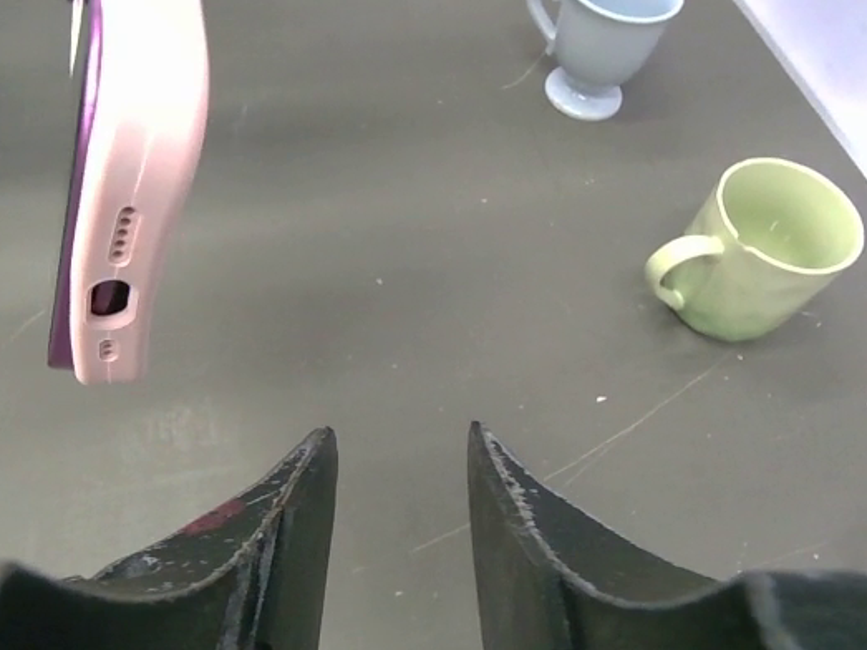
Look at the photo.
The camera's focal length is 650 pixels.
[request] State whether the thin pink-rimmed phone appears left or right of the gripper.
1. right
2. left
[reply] 2.
